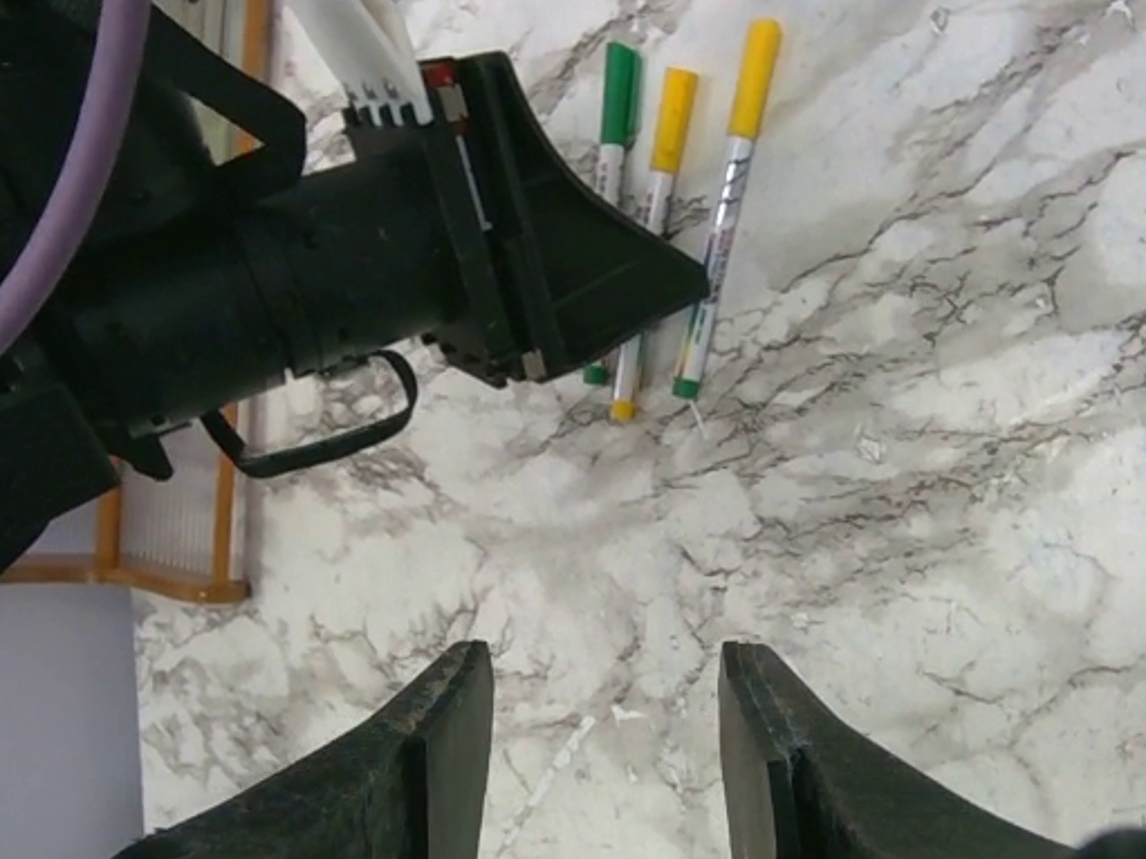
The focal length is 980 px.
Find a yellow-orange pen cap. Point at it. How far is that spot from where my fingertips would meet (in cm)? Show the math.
Where the fingertips would meet: pixel (608, 663), depth ≈ 14.9 cm
Yellow-orange pen cap: pixel (682, 81), depth ≈ 38.1 cm
Ahead = object depth - fingertip depth = 38.1 - 14.9 = 23.2 cm
Right of the fingertips ≈ 1.9 cm
Down from the fingertips ≈ -19.9 cm
Distance = sqrt(ahead^2 + right^2 + down^2) = sqrt(23.2^2 + 1.9^2 + (-19.9)^2) = 30.6 cm
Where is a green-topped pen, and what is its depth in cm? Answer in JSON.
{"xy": [622, 59], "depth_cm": 40.0}
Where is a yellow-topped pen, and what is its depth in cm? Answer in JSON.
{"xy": [707, 306], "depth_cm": 38.4}
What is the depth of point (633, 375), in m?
0.404
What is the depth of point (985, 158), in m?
0.315
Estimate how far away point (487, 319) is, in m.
0.301
